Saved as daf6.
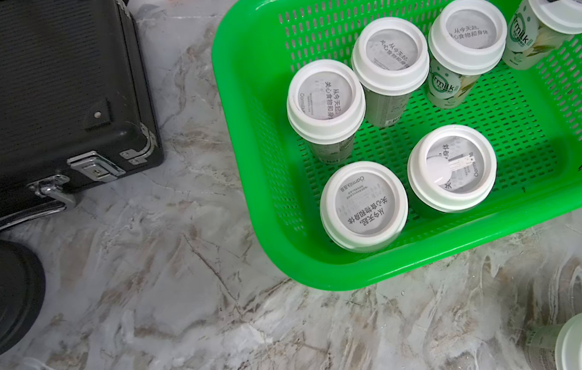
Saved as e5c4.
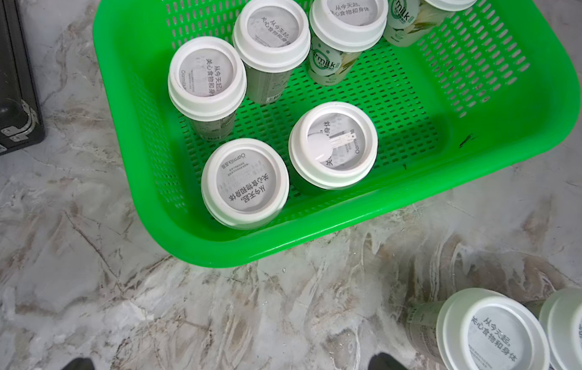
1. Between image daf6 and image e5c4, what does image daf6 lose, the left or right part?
right
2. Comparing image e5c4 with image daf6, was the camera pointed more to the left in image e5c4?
no
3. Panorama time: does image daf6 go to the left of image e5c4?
yes
